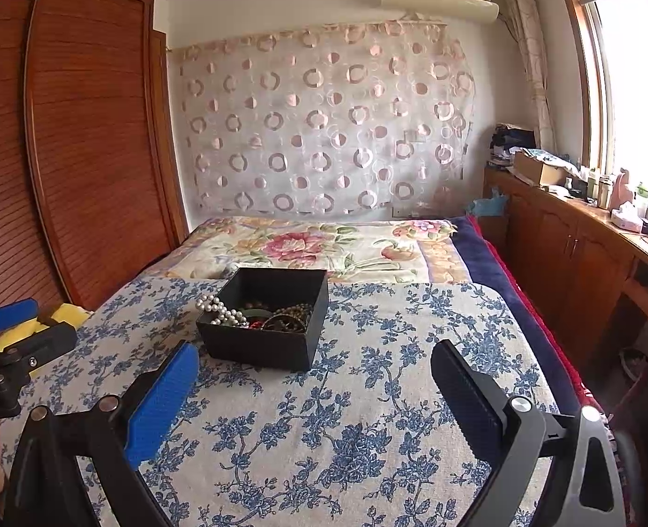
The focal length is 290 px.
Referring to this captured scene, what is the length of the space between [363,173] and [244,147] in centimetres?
93.9

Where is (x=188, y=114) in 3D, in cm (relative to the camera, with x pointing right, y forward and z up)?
(-110.0, 194.0, 122.4)

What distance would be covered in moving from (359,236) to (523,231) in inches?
41.87

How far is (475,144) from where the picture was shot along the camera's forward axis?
1845mm

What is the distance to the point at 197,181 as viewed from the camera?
86.81 inches

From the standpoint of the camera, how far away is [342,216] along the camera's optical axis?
88.47 inches

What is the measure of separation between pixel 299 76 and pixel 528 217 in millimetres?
1809

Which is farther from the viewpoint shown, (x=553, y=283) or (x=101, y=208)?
(x=553, y=283)

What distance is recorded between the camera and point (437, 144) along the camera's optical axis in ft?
6.161

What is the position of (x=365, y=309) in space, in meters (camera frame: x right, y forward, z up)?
(0.057, 0.389, -0.063)

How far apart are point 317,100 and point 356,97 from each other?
0.278 m

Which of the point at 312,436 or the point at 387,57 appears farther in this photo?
the point at 387,57

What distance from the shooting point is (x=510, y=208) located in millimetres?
1593

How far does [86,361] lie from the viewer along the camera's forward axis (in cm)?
29.3

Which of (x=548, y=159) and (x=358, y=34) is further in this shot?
(x=358, y=34)

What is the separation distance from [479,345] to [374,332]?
135 mm

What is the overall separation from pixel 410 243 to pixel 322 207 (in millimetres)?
1110

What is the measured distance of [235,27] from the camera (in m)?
1.592

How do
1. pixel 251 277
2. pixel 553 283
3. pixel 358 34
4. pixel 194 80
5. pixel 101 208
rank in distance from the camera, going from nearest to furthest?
pixel 251 277 < pixel 101 208 < pixel 553 283 < pixel 358 34 < pixel 194 80

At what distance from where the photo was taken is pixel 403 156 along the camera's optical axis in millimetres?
1974

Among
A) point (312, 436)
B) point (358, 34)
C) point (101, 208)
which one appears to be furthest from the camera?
point (358, 34)

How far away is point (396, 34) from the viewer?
60.65 inches

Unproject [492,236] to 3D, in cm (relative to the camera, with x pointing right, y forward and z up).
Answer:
(110.2, 164.5, 17.3)
